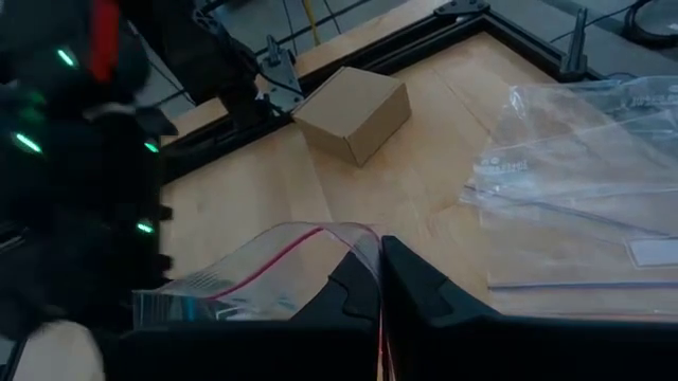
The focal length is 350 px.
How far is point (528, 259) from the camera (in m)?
0.29
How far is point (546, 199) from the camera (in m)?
0.31
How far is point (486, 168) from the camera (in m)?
0.35
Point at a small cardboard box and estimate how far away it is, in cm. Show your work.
Location: (354, 111)
Edge pixels: (319, 147), (389, 77)
Size in pixels = sqrt((389 - 319)^2 + (147 - 77)^2) = 99 px
Real size: about 12.2 cm
Depth = focal length * real size / size in pixels = 350 * 12.2 / 99 = 43.1 cm
